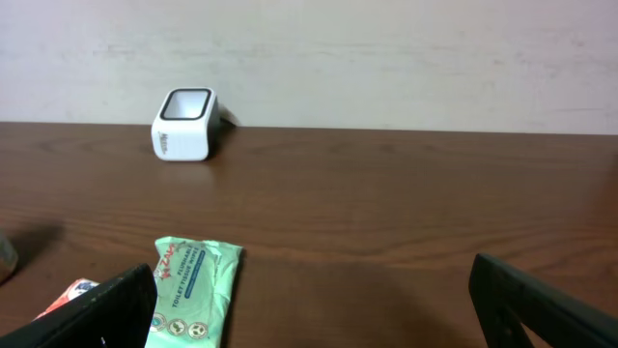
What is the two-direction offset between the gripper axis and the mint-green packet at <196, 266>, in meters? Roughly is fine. Go 0.10 m to the left and 0.11 m down.
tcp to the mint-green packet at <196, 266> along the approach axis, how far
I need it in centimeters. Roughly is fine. 14 cm or so.
